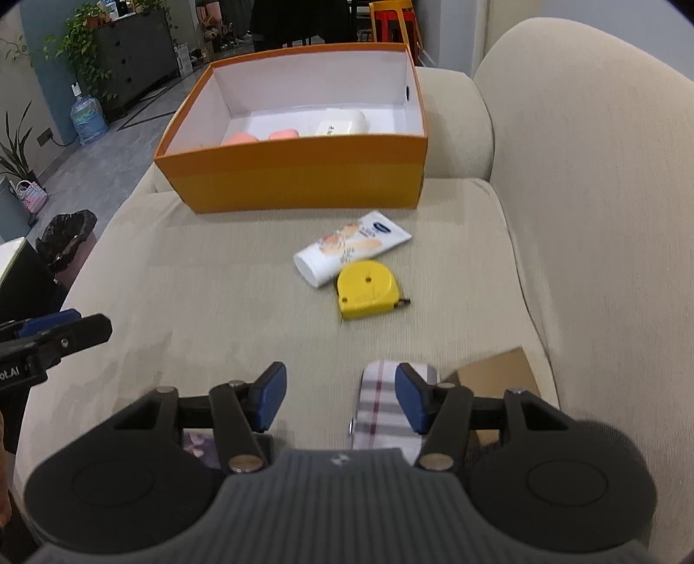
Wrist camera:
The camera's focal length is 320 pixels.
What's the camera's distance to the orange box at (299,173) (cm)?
about 32.5 centimeters
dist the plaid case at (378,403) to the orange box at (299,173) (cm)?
about 24.0 centimeters
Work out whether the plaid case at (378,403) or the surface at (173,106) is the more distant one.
the surface at (173,106)
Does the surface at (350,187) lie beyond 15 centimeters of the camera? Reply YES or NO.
YES
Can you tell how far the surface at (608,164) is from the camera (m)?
about 0.205 meters
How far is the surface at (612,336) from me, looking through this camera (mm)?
about 191 millimeters
